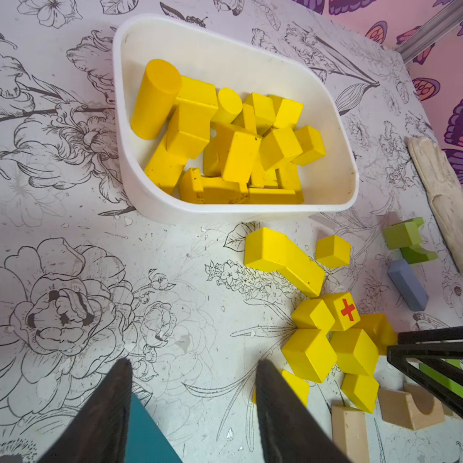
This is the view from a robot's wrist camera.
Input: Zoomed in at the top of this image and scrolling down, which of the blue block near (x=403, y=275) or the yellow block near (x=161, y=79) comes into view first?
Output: The yellow block.
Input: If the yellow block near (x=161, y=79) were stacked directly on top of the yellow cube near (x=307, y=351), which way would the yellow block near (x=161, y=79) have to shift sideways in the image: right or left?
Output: Right.
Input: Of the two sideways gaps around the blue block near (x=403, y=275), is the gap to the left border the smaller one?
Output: No.
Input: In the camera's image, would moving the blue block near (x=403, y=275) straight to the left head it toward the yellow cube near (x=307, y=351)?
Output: Yes.
